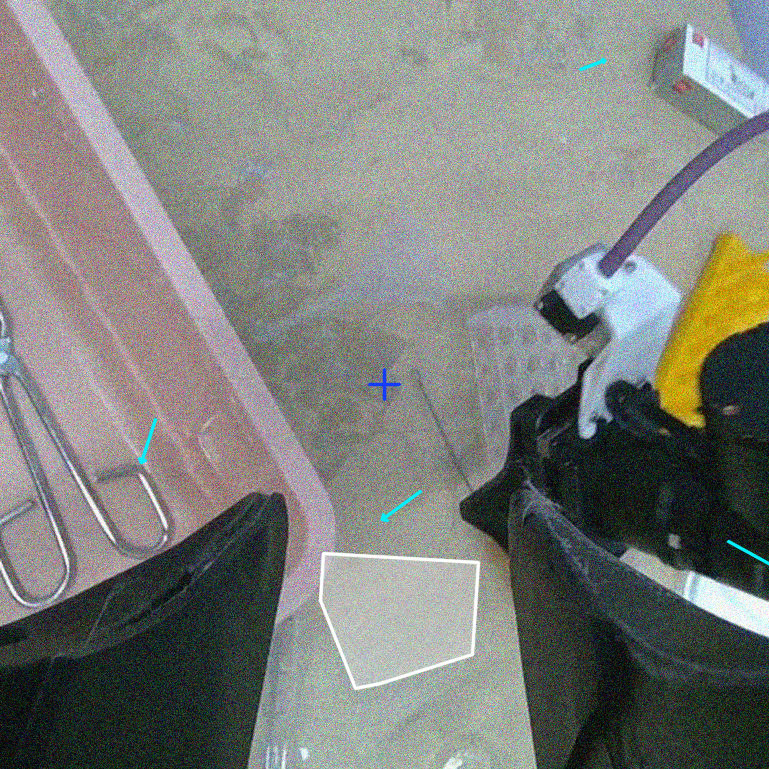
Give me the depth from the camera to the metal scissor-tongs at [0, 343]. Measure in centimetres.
Looks like 33.3 cm.

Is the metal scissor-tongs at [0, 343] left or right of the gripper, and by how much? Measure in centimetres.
Around 20.3 cm left.

